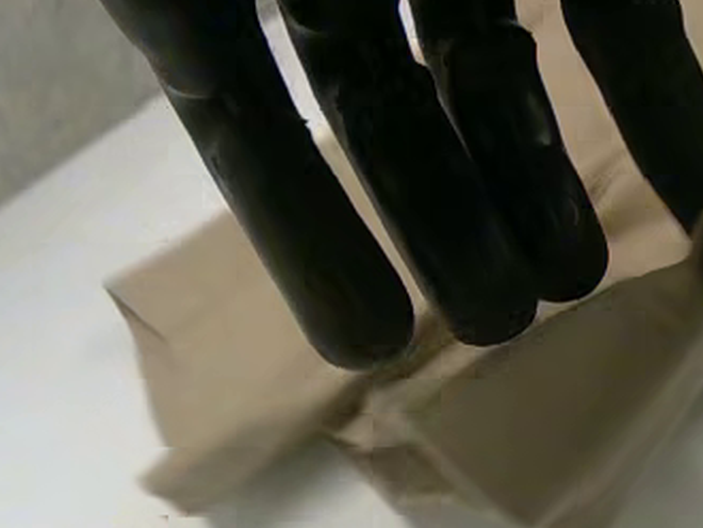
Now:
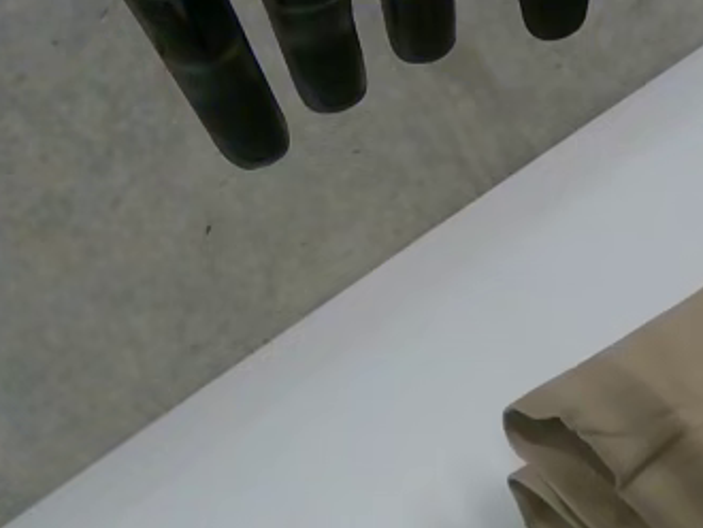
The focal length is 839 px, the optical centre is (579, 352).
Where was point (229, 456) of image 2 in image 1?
[109, 217]
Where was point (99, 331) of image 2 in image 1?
out of view
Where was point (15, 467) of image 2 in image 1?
out of view
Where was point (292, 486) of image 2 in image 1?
[170, 239]
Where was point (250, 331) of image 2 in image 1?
[108, 107]
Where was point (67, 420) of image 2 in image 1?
out of view
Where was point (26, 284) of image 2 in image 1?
out of view
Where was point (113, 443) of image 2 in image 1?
out of view
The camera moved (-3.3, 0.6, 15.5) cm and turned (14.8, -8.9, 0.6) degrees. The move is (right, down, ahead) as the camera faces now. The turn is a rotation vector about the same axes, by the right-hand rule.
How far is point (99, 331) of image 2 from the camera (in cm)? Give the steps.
Match in image 1: out of view, so can't triangulate
Depth: about 64.1 cm
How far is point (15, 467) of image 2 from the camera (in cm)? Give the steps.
Match in image 1: out of view, so can't triangulate
Depth: about 64.4 cm
